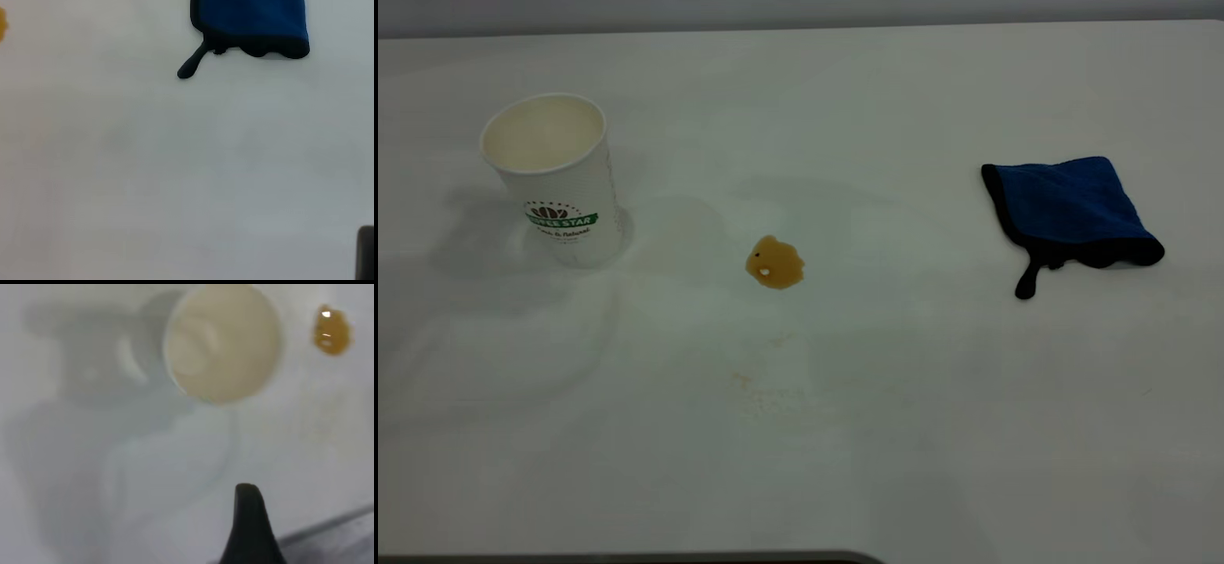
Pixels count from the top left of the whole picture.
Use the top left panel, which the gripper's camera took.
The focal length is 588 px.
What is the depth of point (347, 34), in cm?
57.2
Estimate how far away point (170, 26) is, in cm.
56.8
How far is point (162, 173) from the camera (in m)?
0.504
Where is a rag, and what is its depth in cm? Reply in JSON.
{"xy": [254, 2], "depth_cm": 57.3}
